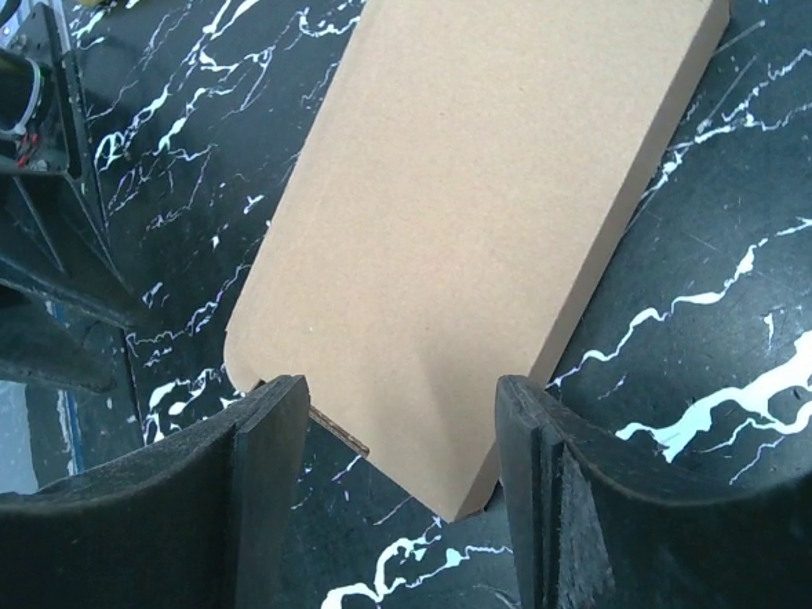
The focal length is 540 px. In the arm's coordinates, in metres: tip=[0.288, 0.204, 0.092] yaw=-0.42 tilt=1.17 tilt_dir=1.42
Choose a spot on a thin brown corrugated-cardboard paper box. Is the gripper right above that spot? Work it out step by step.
Thin brown corrugated-cardboard paper box: at (495, 126)
Going straight down, the gripper lands at: (467, 397)
Gap right in the picture ≈ 0.015 m
Gap up in the picture ≈ 0.096 m
Picture right, in the arm's axes = (cos(yaw), sin(yaw)) = (cos(-0.42), sin(-0.42)) = (0.913, -0.408)
Picture up, in the arm's axes = (-sin(yaw), cos(yaw)) = (0.408, 0.913)
Move = gap right * picture right + gap up * picture up = 0.015 * (0.913, -0.408) + 0.096 * (0.408, 0.913) = (0.053, 0.082) m
New position = tip + move = (0.288, 0.204) + (0.053, 0.082) = (0.341, 0.286) m
Distance to move = sqrt(0.053^2 + 0.082^2) = 0.098 m
Lined up (within 0.02 m)? 0.098 >= 0.02, so no
